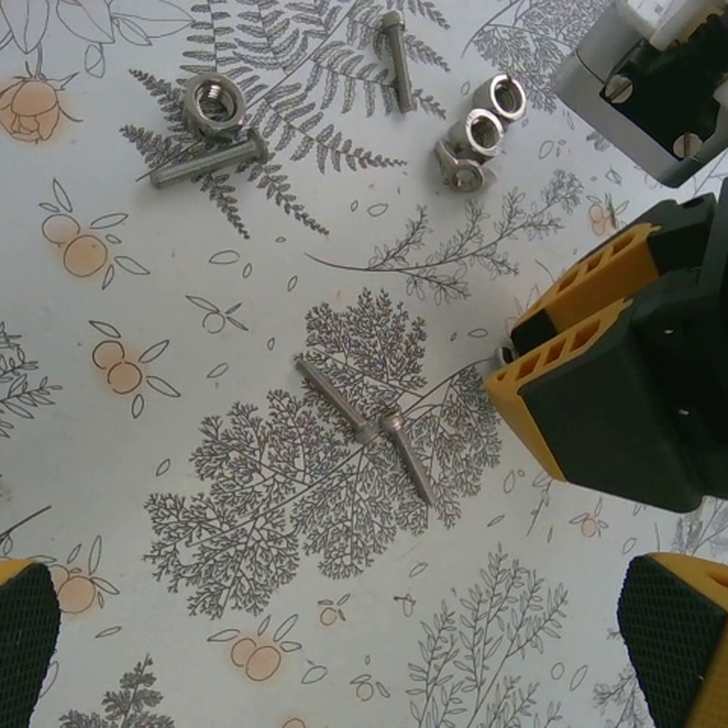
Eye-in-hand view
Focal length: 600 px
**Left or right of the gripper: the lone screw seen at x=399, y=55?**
right

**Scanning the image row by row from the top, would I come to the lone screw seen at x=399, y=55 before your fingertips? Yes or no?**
yes

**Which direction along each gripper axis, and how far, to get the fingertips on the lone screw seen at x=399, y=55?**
right: 2.3 cm, then up: 8.1 cm, then forward: 17.5 cm

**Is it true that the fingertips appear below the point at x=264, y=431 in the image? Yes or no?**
yes

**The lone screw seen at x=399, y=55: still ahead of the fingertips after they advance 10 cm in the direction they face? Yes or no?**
yes

